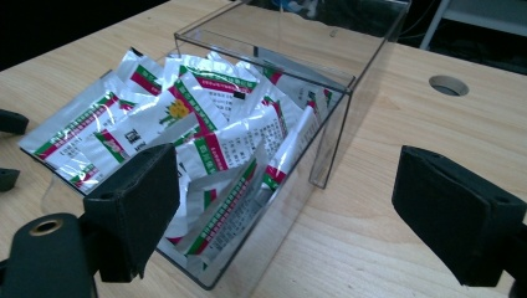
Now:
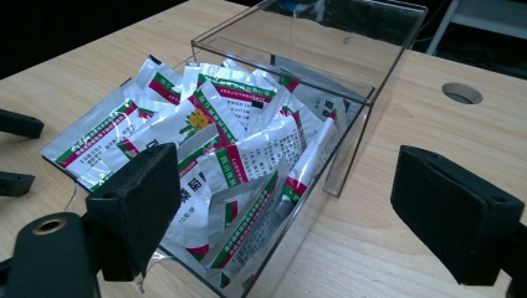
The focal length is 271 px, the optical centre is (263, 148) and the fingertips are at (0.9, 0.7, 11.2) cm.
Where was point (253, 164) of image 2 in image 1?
[234, 154]
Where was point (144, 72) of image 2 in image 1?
[126, 64]
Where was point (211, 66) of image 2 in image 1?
[193, 57]
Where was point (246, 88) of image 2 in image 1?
[229, 80]
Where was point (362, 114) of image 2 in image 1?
[342, 103]
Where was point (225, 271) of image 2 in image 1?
[204, 258]
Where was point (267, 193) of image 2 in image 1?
[245, 180]
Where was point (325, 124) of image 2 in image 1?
[304, 113]
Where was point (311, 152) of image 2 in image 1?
[290, 140]
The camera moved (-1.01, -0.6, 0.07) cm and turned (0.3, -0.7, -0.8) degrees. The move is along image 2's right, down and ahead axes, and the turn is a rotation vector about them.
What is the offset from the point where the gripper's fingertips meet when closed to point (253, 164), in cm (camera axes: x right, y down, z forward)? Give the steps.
Same point in image 1: (234, 154)
Lens distortion: small
Corrected for the turn = (234, 154) rotated by (-0.3, 0.7, 0.8) degrees = (237, 155)
Shift in x = 237 − 253 = -16 px
Pixels from centre = 237 − 263 = -26 px
Depth = (focal length × move right − pixels from centre × move ahead) / shift = (271 × (-1.01) − (-26) × 0.07) / (-16) = (-273.71 − (-1.82)) / (-16) = -271.89 / (-16) = 17.0 cm
Right of the camera = (x − centre x) × depth / focal length = (253 − 263) × 17.0 / 271 = -0.6 cm
Down from the camera = (y − centre y) × depth / focal length = (164 − 148) × 17.0 / 271 = 1.0 cm
From the fingertips = (right, down, depth) − fingertips = (-0.6, 1.0, 17.0) − (0.9, 0.7, 11.2) = (-1.5, 0.3, 5.8) cm
Would the fingertips close on that exact spot? no
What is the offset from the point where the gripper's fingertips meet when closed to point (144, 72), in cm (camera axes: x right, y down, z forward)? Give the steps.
Same point in image 1: (126, 64)
Lens distortion: small, but the shift is too small to rely on once the turn is undone
Depth ≈ 19.4 cm
Right of the camera = (x − centre x) × depth / focal length = (144 − 263) × 19.4 / 271 = -8.5 cm
Down from the camera = (y − centre y) × depth / focal length = (72 − 148) × 19.4 / 271 = -5.4 cm
From the fingertips = (right, down, depth) − fingertips = (-8.5, -5.4, 19.4) − (0.9, 0.7, 11.2) = (-9.4, -6.1, 8.2) cm
Would the fingertips close on that exact spot? no
